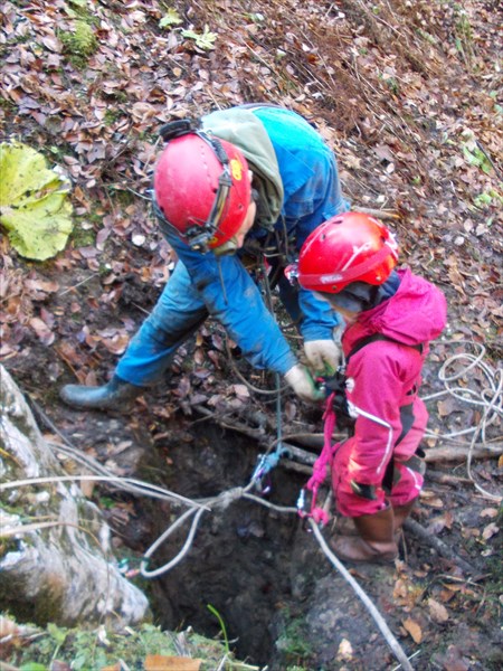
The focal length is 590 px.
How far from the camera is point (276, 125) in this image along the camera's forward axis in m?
2.97

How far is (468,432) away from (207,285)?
2.20m

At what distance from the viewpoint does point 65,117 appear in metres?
4.45

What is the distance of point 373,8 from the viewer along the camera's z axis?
738 cm

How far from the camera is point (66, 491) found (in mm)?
2746

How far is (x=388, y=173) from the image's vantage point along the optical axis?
5863 millimetres

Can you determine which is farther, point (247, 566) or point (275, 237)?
point (247, 566)

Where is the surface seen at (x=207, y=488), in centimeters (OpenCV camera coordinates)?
(-32, 111, 428)

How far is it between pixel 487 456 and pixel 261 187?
2495 millimetres

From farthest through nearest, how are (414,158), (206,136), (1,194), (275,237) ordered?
(414,158) → (1,194) → (275,237) → (206,136)

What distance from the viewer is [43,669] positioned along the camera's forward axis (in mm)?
1641

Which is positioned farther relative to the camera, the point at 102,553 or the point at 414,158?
the point at 414,158

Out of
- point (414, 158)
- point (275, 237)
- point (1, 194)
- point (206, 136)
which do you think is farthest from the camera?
point (414, 158)

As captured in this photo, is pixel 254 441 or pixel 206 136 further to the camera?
pixel 254 441

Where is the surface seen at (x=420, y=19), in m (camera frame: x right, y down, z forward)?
(2.30, -4.29, 8.00)

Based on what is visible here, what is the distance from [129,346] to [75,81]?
7.62 feet

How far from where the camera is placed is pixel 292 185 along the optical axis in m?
3.01

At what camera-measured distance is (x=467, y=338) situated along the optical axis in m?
4.83

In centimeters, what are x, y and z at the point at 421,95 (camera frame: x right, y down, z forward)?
(204, -287, 705)

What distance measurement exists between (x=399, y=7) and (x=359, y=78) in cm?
212

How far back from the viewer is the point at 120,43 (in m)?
5.04

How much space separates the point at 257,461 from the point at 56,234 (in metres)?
2.09

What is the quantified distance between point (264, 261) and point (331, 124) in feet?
10.5
